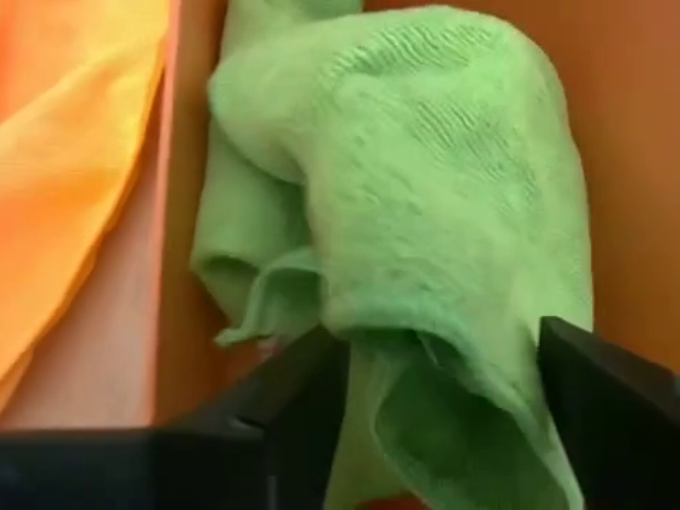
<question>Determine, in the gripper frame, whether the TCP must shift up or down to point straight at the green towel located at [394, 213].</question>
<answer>In the gripper's own frame, the vertical direction toward the green towel located at [394, 213] is up.</answer>
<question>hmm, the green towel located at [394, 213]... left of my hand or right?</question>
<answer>Left, as far as I can tell.</answer>
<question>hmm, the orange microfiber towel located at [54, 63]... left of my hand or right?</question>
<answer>Left, as far as I can tell.</answer>
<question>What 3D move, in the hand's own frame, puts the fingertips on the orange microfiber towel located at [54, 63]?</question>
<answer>Move 6.3 in to the left, 2.6 in up and 4.6 in forward.</answer>
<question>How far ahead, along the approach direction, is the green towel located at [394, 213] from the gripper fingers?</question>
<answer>0.4 in from the fingertips.</answer>
